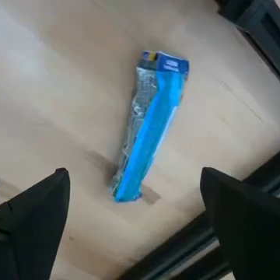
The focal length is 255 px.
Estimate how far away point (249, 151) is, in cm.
22.5
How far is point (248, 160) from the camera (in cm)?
23.0
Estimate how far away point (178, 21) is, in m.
0.172
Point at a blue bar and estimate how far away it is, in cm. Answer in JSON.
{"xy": [152, 124], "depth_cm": 17.9}
